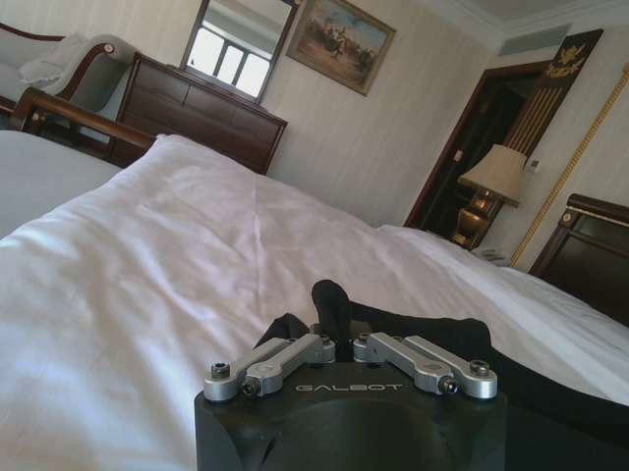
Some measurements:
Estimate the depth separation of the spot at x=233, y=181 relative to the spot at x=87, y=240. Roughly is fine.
67 cm

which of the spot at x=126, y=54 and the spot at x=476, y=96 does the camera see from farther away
the spot at x=476, y=96

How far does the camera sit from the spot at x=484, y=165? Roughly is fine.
258 cm

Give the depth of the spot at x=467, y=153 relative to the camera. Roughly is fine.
372 cm

